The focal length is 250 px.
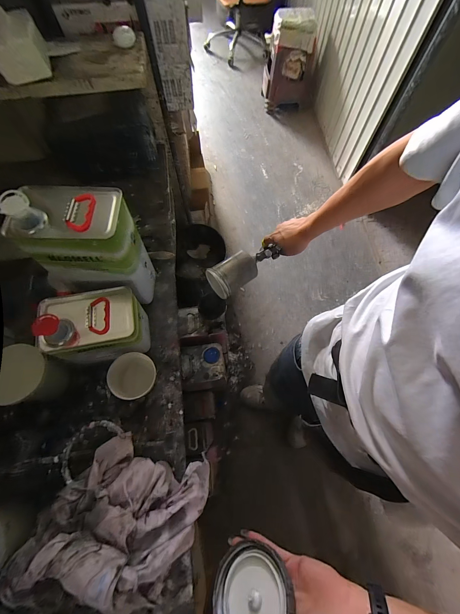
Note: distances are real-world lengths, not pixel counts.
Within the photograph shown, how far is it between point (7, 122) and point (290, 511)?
1.65 meters

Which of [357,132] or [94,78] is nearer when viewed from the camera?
[94,78]

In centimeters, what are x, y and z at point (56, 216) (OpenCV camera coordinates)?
(-30.6, -15.9, 43.9)

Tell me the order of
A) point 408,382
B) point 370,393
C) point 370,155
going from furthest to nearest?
point 370,155 > point 370,393 > point 408,382

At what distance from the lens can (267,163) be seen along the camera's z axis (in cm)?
185.7

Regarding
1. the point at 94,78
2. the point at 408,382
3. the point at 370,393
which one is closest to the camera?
the point at 408,382

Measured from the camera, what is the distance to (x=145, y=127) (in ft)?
2.14

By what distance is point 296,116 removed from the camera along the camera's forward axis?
6.633ft

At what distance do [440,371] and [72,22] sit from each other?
3.256ft

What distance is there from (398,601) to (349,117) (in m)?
2.33

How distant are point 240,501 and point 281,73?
278.2cm

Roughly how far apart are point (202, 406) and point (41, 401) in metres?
0.64

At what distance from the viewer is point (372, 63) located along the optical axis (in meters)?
1.49

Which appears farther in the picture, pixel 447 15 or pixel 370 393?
pixel 447 15

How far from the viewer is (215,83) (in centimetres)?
209.5

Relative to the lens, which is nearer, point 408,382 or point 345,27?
point 408,382

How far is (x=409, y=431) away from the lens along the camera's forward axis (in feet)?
0.78

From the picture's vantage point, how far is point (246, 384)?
1263 millimetres

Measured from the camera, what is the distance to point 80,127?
62.9 cm

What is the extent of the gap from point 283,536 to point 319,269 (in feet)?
4.28

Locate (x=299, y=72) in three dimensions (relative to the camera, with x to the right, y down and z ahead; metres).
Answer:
(0.529, -1.790, 1.883)

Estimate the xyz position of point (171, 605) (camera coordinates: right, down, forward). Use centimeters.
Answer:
(-10.5, 53.1, 45.8)

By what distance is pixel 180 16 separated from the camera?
24.61 inches
